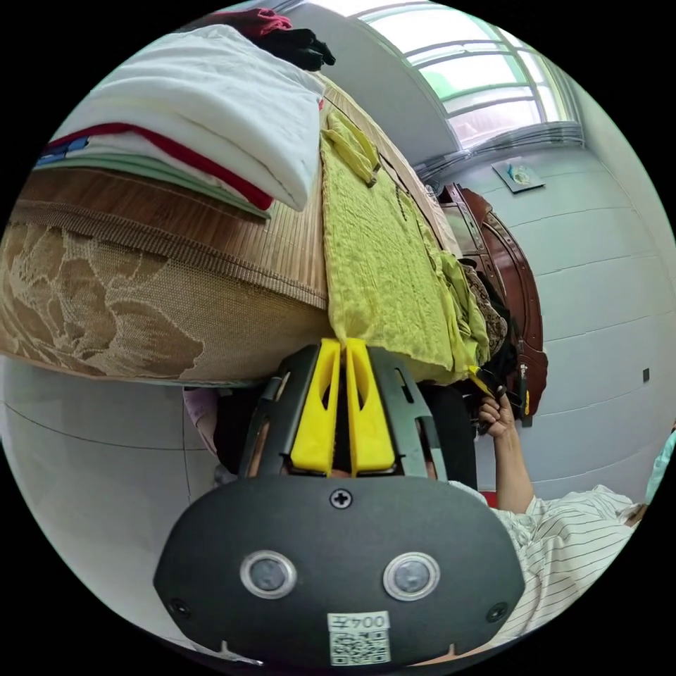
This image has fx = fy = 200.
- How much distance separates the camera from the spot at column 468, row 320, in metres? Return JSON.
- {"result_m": 0.952}
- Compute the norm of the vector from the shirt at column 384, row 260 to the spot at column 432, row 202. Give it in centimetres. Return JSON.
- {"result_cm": 234.0}
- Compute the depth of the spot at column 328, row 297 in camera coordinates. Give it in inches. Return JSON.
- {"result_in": 8.2}
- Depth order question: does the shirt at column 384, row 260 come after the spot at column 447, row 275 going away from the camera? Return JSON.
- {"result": false}
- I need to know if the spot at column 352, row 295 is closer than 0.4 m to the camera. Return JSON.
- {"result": true}
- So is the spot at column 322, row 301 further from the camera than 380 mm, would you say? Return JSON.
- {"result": false}
